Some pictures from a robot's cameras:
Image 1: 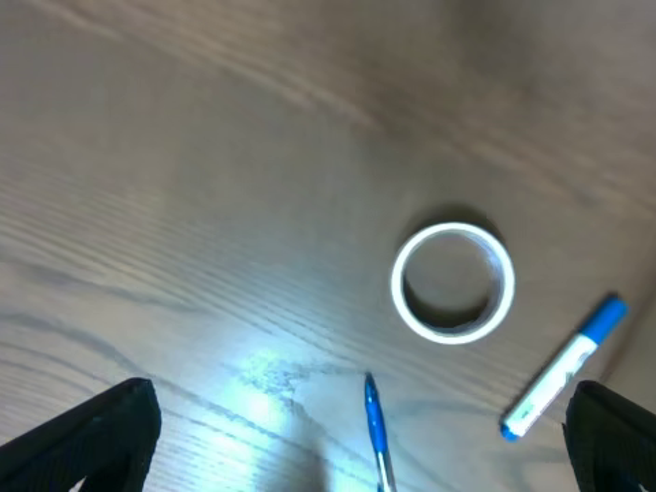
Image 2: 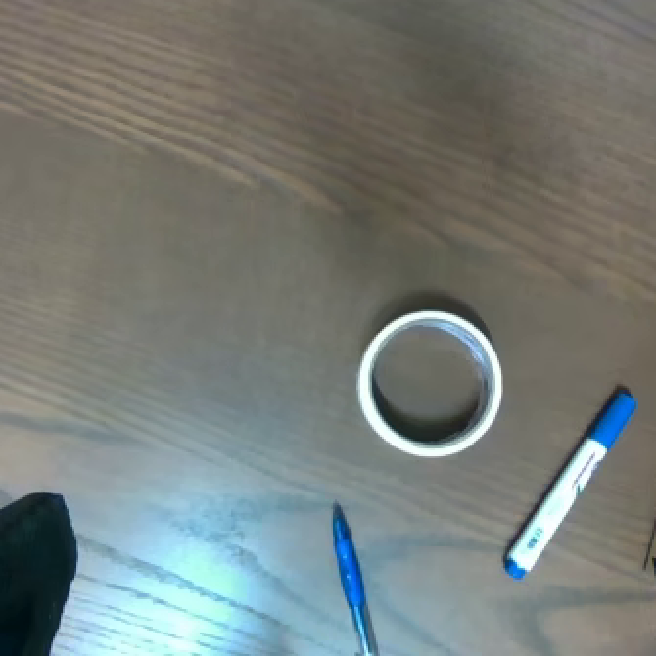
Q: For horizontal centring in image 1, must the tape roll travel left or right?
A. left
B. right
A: A
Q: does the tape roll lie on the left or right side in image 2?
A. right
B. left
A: A
